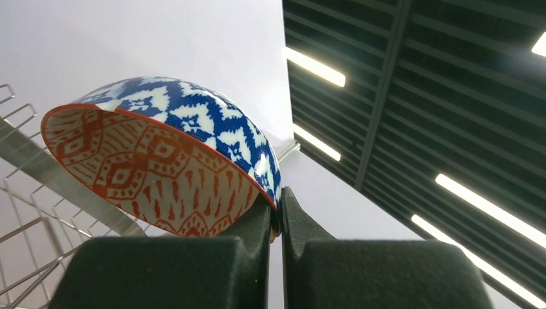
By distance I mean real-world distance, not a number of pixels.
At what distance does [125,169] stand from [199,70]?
20.20 inches

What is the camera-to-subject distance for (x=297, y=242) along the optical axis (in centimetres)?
7.6

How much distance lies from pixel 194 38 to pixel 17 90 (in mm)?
308

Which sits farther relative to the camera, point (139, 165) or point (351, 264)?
point (139, 165)

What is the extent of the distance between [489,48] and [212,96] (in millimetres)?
1889

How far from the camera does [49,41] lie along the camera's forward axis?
40.4cm

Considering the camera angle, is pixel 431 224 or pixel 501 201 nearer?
pixel 501 201

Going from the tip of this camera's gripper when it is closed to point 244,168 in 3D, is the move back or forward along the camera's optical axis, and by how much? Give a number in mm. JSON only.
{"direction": "back", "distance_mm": 47}

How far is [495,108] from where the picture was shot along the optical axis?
1.64m

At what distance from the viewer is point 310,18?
2.11 meters

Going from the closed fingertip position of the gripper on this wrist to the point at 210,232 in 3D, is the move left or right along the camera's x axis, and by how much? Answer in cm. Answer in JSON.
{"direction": "left", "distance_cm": 4.2}

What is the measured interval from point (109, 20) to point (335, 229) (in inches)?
32.50

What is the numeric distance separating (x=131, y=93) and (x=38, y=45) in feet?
1.43

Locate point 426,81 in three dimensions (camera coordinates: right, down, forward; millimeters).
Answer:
(982, -502, 1822)

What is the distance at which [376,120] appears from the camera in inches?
88.70

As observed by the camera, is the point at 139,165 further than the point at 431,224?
No

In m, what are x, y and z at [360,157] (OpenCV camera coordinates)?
(0.831, 0.000, 2.783)

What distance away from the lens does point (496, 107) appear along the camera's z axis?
1.60 meters

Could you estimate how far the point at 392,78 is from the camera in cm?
193.4

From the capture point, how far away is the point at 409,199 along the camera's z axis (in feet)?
8.73

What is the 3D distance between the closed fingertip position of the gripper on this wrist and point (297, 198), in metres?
0.88

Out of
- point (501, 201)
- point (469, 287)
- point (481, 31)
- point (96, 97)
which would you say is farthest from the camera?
point (501, 201)

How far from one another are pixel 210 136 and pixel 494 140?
7.031ft

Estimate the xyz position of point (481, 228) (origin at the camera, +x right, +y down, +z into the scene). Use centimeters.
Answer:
(167.0, 58.5, 224.9)

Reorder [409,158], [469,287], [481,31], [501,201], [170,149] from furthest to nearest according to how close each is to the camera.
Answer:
[409,158] > [501,201] > [481,31] > [170,149] > [469,287]

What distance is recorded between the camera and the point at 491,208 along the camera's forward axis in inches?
79.68

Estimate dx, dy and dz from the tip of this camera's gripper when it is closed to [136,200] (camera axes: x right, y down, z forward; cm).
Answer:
(-8.7, 0.8, 2.2)
